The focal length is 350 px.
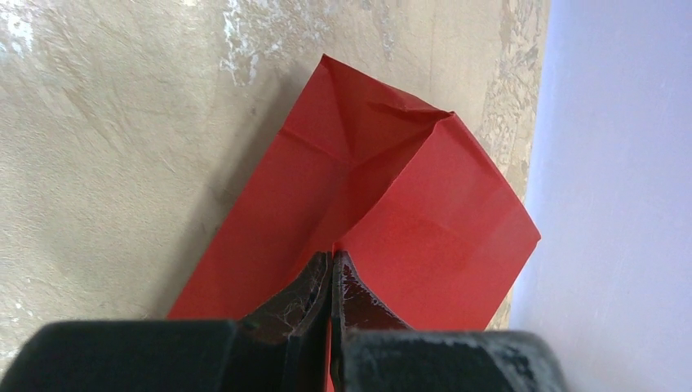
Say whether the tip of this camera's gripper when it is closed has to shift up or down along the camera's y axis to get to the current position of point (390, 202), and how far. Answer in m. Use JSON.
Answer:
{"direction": "up", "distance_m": 0.022}

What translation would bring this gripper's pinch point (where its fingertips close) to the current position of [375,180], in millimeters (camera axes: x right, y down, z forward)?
(20, -33, 26)

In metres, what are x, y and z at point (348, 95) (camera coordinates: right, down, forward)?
(-0.001, -0.054, 0.184)

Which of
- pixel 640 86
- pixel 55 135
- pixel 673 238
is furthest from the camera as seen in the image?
pixel 673 238

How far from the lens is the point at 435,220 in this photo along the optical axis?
0.194 meters

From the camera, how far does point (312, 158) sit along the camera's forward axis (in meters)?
0.189

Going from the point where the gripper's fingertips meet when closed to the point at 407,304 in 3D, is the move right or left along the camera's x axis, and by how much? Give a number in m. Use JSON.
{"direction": "right", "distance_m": 0.040}

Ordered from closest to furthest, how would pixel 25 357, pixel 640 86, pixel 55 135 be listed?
pixel 25 357 < pixel 55 135 < pixel 640 86

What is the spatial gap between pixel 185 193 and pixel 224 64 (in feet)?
0.227

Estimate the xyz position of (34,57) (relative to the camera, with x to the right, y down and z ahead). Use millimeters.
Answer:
(-121, -54, 133)

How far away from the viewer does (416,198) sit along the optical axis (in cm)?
18.0

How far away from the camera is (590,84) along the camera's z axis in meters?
0.367

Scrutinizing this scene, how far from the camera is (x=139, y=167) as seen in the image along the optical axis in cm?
16.6

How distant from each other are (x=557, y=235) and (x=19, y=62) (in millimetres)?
524

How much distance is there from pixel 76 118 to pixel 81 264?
0.068 meters

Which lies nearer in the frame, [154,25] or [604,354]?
[154,25]

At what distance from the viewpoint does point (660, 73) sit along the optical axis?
0.321 metres

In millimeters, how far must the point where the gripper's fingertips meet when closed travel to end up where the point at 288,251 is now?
45

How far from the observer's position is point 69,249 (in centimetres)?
15.9

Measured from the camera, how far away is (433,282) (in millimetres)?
210

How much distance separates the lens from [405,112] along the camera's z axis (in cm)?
17.1

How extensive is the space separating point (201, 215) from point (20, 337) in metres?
0.093

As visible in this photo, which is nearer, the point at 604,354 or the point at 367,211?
the point at 367,211

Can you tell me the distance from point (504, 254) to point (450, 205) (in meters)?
0.079

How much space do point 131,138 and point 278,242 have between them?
0.085m

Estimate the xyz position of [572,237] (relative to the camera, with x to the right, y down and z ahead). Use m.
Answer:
(0.282, 0.048, 0.444)

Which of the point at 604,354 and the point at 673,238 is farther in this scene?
the point at 604,354
